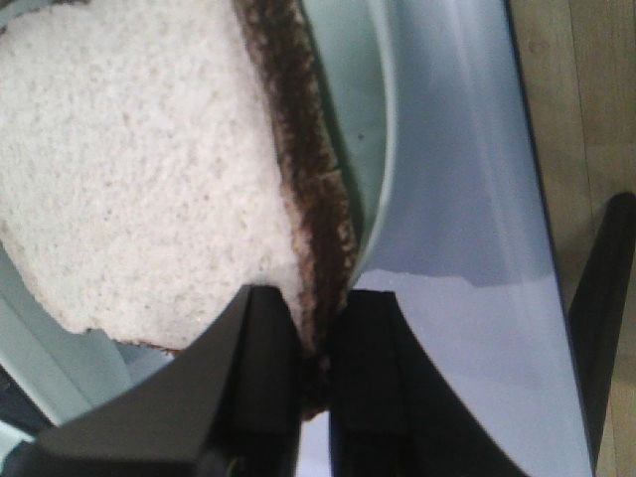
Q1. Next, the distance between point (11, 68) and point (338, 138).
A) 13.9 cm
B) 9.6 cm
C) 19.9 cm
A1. B

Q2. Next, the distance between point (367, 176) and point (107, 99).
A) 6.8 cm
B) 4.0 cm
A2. A

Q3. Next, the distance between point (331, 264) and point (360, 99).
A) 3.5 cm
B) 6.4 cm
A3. A

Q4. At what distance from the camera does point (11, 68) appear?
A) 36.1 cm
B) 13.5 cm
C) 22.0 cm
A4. B

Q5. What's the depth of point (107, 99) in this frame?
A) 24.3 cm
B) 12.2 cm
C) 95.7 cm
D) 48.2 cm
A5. B

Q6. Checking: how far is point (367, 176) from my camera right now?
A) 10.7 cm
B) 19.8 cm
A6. A

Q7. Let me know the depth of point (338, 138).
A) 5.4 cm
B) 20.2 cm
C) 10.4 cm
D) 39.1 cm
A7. C

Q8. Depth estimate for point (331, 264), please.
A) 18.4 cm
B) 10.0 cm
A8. B

